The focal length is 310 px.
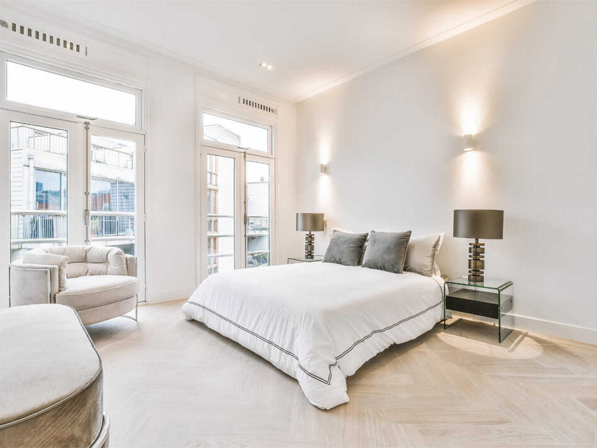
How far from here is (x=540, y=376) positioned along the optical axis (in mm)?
2075

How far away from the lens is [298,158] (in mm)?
5446

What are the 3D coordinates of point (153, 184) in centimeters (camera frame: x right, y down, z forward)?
(-179, -48, 392)

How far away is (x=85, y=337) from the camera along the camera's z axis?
4.24ft

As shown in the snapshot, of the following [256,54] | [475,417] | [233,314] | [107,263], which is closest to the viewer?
[475,417]

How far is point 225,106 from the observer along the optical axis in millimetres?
4593

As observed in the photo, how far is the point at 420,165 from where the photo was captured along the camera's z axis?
371cm

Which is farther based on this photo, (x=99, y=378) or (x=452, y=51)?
(x=452, y=51)

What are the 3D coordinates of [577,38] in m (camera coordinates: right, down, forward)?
(2.37, -1.58, 2.64)

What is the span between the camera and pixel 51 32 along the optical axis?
127 inches

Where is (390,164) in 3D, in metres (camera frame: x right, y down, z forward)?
(1.18, -0.77, 4.02)

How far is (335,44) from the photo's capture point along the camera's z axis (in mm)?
3676

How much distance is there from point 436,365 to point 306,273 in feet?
4.53

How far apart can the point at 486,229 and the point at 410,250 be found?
78cm

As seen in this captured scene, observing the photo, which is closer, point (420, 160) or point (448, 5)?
point (448, 5)

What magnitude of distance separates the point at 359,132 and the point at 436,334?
9.15 feet

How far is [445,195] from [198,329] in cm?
295

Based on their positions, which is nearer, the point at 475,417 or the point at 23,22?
the point at 475,417

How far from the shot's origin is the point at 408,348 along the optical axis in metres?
2.58

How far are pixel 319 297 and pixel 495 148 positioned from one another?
2.37 metres

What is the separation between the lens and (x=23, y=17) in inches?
121

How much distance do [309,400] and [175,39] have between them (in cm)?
391

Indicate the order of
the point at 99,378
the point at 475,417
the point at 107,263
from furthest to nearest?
the point at 107,263 → the point at 475,417 → the point at 99,378
